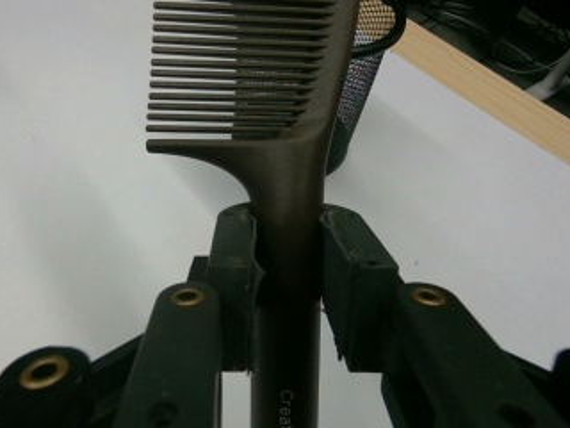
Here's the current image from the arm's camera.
i need the depth for the point at [293, 370]
Use centimeters. A rough figure will do.
Roughly 9 cm.

Give the depth of the point at [280, 375] relative to the camera. Use centimeters. A rough figure will do.
9 cm.

what depth is the point at [95, 312] at
Use centimeters. A rough figure will do.
19 cm from the camera.

Say the depth of the point at [499, 56]. Use centimeters. A rough figure will do.
It's 155 cm away.

What's the distance to the point at [18, 181] from the camera position, in centimeters? A rough figure will do.
Close to 23 cm.

Need depth of the point at [91, 332] from the camera. Use centimeters. A rough figure will do.
About 18 cm from the camera.

Can you measure the point at [228, 355] to the point at [499, 56], in centimeters? A rough figure will do.
The distance is about 181 cm.

